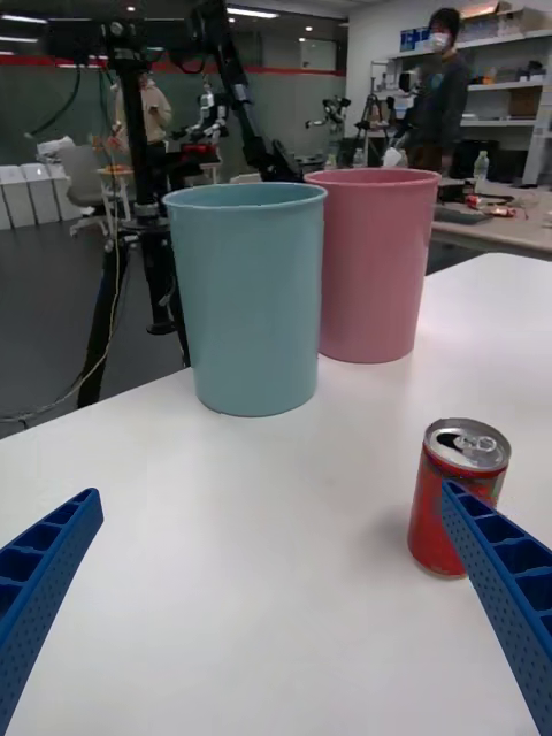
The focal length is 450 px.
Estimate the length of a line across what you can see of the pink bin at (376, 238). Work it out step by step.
True size ≈ 26.5 cm
Edge pixels: (373, 169), (373, 362)
Apparent size = 362 - 169 = 193 px
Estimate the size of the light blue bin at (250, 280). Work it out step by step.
True size ≈ 26.6 cm
Edge pixels: (245, 184), (245, 415)
Apparent size = 415 - 184 = 231 px
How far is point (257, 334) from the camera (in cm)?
44.3
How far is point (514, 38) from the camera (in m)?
5.691
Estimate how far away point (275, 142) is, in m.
0.771
